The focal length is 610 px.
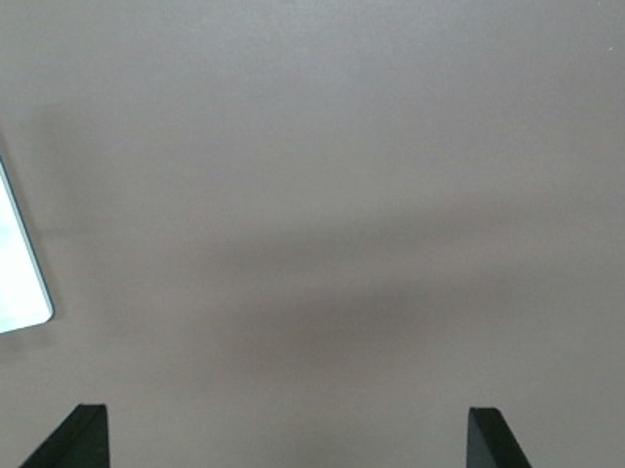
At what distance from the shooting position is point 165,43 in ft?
1.867

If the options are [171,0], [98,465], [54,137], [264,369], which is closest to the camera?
[98,465]

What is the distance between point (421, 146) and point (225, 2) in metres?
0.229

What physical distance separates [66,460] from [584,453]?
0.659 metres

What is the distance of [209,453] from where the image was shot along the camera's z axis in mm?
692

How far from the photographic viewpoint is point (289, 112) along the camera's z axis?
1.901ft

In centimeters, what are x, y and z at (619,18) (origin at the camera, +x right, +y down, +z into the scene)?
(28.1, -19.7, 53.3)

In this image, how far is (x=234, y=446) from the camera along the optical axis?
688mm

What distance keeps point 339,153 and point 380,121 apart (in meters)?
0.050

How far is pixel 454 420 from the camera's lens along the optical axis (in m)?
0.660

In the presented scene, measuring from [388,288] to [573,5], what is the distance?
321 mm

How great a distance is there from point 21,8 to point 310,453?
542 mm

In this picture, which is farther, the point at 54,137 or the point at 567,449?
the point at 567,449

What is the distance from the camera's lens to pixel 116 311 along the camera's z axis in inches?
25.64

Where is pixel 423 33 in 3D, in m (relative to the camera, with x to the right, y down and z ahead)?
(0.103, -0.186, 0.550)

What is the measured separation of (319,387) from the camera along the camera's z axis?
66.0 cm

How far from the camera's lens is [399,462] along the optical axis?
67.9 centimetres

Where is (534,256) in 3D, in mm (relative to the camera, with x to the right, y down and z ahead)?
(221, 22, 603)

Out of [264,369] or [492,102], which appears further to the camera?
[264,369]

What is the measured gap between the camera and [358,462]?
0.683 meters

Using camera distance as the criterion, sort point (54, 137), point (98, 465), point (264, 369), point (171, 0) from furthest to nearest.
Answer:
point (264, 369) → point (54, 137) → point (171, 0) → point (98, 465)

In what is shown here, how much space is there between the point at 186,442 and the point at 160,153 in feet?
1.055
